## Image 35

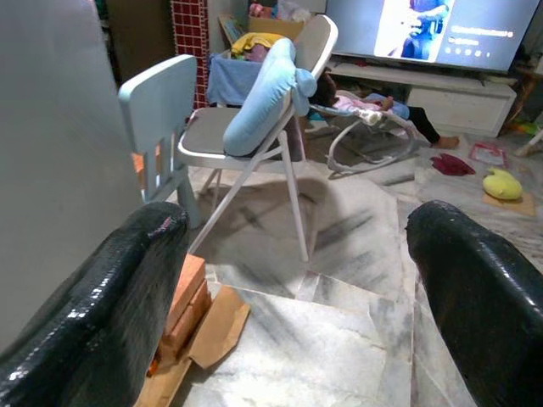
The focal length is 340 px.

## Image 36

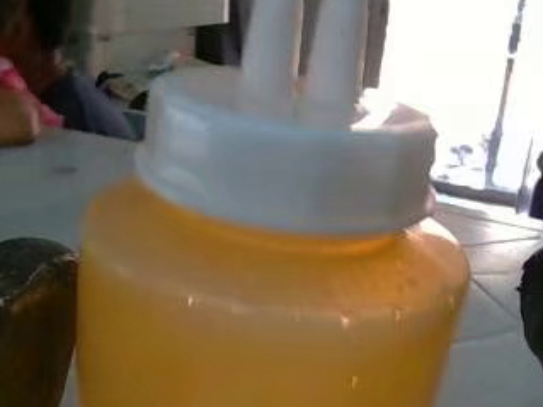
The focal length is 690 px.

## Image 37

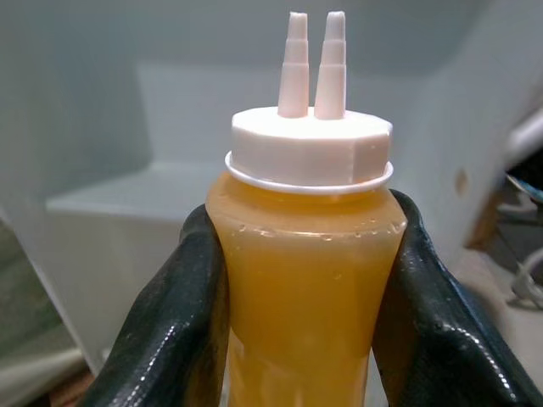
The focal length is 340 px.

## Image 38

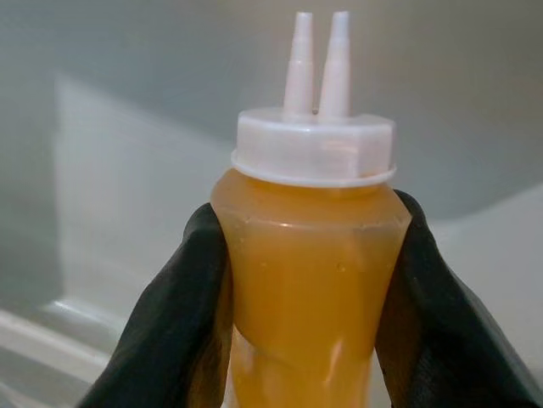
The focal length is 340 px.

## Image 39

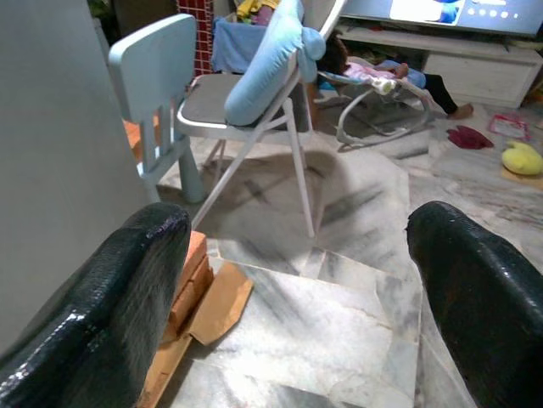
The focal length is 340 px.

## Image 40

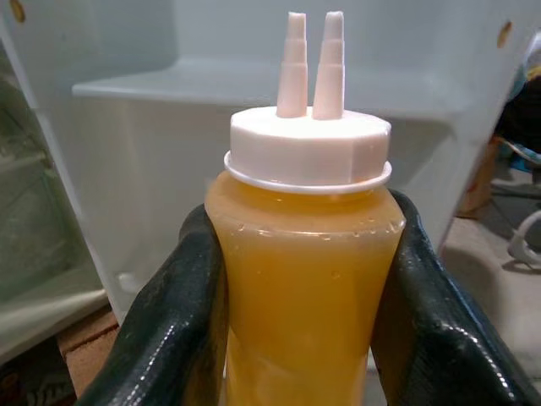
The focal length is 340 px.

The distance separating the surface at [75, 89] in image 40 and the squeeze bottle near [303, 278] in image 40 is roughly 11.6 in.
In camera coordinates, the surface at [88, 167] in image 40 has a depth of 13.4 in.
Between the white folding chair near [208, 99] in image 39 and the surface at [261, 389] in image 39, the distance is 31.6 in.
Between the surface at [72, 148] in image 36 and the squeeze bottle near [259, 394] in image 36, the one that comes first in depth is the squeeze bottle near [259, 394] in image 36.
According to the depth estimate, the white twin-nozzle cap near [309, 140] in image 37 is 2.4 in from the camera.
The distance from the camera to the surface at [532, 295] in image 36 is 3.9 in.
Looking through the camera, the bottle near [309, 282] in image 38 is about 2.4 in away.
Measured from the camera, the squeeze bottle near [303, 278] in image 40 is 2.5 in away.
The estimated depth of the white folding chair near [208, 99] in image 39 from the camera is 40.6 in.
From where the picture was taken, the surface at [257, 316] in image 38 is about 2.7 in away.
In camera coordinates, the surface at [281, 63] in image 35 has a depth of 35.3 in.
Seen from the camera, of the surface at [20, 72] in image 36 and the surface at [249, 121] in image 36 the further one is the surface at [20, 72] in image 36.
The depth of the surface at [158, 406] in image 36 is 3.1 in.
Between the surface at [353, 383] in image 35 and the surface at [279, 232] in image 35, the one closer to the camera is the surface at [353, 383] in image 35.
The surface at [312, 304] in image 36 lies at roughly 2.7 in from the camera.
